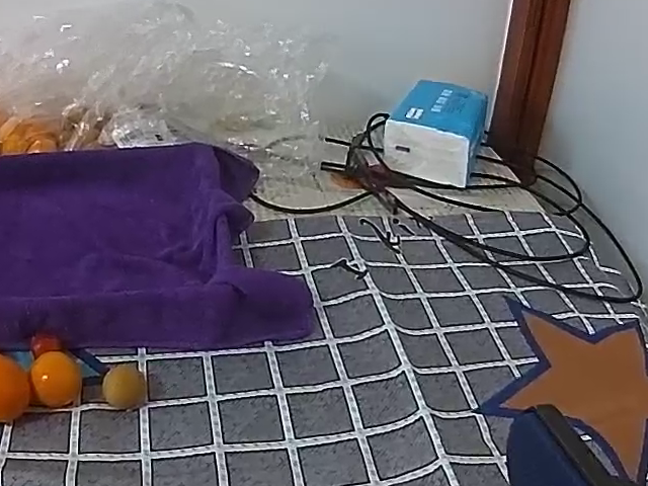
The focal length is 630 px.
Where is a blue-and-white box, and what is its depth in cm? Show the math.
Position in the image: (434, 131)
Opposite edges: (389, 116), (478, 144)
Span in the image = √((478 − 389)² + (144 − 116)²) = 93 px
True span ≈ 9.2 cm
Distance from the camera = focal length × true span / span in the image = 630 × 9.2 / 93 = 62.3 cm
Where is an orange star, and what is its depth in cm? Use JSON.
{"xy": [603, 382], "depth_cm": 38.2}
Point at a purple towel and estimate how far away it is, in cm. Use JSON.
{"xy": [103, 249], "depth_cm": 48.5}
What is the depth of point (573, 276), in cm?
48.7
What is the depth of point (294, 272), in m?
0.480
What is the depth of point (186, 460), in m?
0.339
